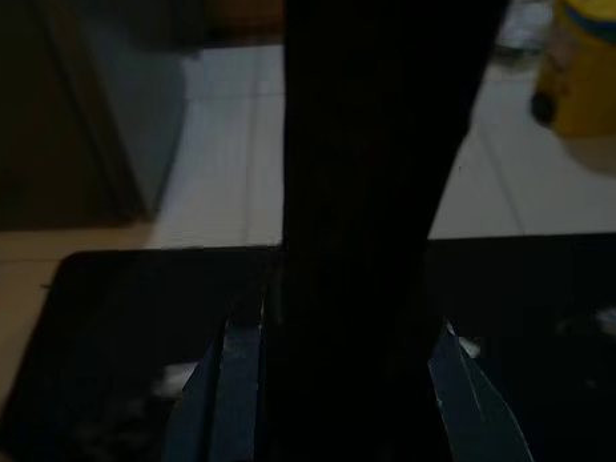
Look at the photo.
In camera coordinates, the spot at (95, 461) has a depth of 71.6 cm.
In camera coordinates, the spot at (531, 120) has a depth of 122.6 cm.
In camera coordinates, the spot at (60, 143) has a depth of 88.2 cm.
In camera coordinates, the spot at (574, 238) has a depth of 96.9 cm.
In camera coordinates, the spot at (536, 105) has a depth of 121.8 cm.
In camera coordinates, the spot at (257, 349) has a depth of 7.3 cm.
